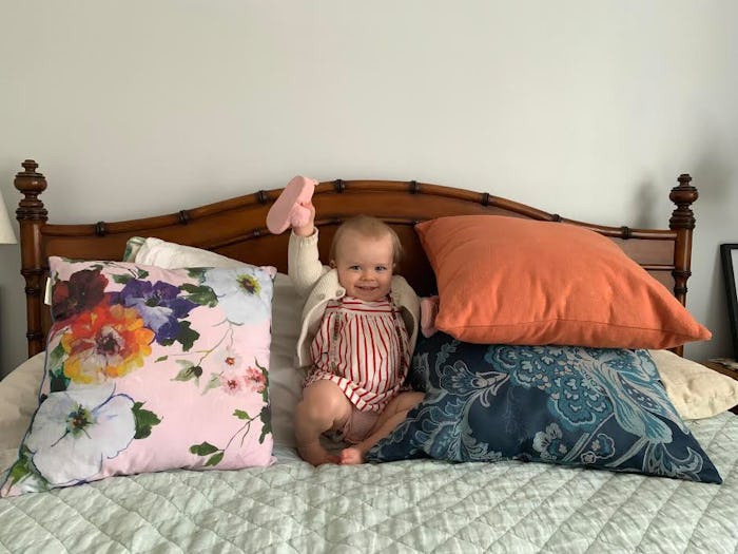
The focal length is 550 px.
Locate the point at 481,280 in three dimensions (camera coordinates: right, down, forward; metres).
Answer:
(0.23, 0.01, 1.12)

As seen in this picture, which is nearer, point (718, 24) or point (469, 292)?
point (469, 292)

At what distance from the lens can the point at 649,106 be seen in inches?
67.7

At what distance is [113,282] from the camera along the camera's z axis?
106cm

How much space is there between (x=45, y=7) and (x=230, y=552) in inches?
61.5

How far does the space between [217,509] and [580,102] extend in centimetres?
151

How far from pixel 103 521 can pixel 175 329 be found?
354mm

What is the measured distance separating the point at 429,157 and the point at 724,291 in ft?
3.58

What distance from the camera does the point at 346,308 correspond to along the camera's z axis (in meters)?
1.30

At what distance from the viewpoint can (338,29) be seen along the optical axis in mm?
1593

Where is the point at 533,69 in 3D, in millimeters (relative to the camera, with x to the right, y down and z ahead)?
(498, -626, 1662)

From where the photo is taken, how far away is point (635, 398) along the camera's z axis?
1016 mm

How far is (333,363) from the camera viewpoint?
1.23 m

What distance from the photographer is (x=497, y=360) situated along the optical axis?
1073 mm

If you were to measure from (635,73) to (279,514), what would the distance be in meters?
1.64

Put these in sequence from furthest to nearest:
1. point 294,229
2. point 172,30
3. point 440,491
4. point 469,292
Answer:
point 172,30
point 294,229
point 469,292
point 440,491

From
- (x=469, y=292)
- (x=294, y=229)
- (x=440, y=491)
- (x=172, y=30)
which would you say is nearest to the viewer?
(x=440, y=491)

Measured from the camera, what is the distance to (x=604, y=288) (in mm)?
1111

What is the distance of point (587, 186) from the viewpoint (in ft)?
5.65

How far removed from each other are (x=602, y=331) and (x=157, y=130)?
130cm

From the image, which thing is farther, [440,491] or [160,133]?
[160,133]

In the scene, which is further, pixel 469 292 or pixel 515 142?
pixel 515 142

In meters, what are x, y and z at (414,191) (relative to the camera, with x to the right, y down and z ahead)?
(0.13, -0.24, 1.58)
